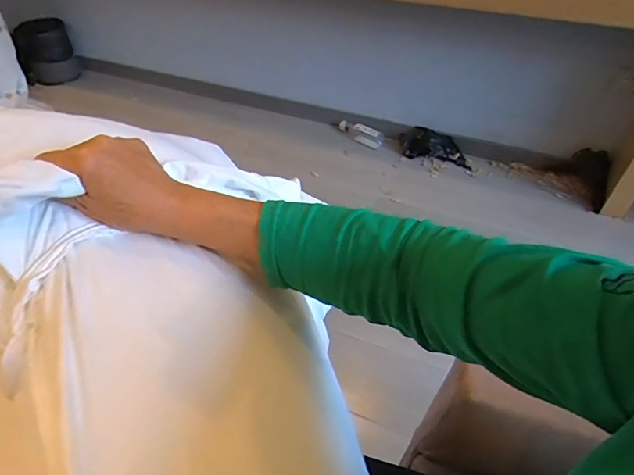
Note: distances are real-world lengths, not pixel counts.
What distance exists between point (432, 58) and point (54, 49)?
1.793 m

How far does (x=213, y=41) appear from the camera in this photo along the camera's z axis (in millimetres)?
1829

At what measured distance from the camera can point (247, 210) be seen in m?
0.395

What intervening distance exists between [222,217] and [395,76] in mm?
1316

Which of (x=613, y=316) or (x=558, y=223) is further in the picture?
(x=558, y=223)

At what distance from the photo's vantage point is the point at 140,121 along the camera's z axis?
202.5cm

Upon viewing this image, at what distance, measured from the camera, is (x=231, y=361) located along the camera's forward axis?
341mm

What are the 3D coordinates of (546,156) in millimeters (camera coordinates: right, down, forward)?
(846, -300, 1672)

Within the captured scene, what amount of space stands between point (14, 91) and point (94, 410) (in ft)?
7.057

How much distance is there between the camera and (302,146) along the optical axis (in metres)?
1.959

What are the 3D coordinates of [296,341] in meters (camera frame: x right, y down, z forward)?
(-0.020, 0.099, 0.424)

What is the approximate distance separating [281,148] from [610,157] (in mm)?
1250

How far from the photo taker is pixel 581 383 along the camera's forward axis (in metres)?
0.256

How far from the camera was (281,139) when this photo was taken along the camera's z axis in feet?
6.573

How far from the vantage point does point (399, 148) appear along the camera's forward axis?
1.744m

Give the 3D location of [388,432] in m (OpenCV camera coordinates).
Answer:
(0.169, 0.470, 1.088)

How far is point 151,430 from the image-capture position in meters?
0.286

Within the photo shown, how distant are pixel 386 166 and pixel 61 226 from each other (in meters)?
1.456

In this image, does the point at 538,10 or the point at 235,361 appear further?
the point at 538,10

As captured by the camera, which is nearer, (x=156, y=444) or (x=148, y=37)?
(x=156, y=444)

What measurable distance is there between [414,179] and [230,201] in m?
1.342

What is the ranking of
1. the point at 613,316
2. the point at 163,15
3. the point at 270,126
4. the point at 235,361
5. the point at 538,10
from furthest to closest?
the point at 270,126
the point at 163,15
the point at 538,10
the point at 235,361
the point at 613,316

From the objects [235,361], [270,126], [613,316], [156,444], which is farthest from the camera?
[270,126]
